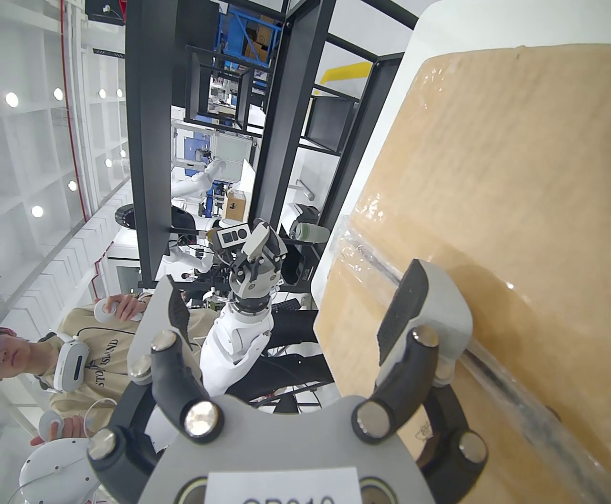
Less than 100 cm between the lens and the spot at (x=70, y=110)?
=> No.
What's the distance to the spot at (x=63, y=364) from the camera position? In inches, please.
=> The camera is 26.3 in from the spot at (x=63, y=364).
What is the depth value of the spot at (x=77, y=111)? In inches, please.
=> It's about 134.3 in away.
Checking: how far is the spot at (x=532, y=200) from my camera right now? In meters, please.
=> Roughly 0.076 m from the viewpoint.
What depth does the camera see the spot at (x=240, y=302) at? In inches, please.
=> About 14.3 in.
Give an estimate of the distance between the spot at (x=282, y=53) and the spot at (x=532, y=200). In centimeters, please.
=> They're about 84.7 cm apart.
